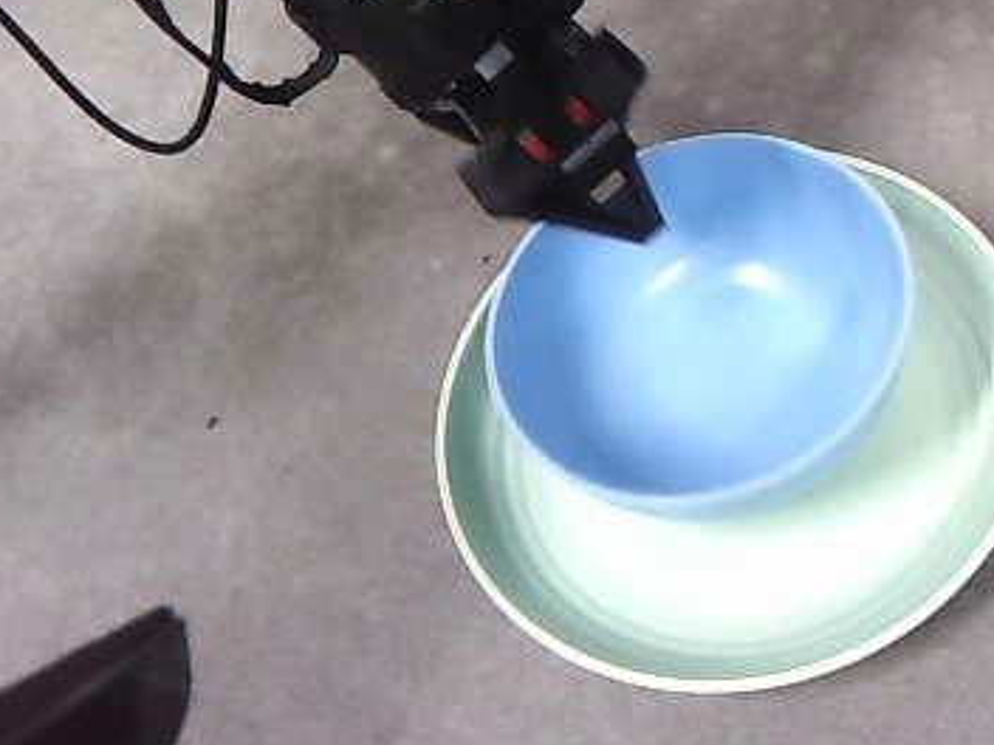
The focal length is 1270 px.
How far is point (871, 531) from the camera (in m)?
0.404
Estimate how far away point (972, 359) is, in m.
0.427
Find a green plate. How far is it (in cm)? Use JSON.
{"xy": [749, 599], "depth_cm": 40.3}
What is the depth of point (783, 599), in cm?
40.0
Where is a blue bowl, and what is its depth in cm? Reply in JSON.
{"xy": [693, 371], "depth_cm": 44.9}
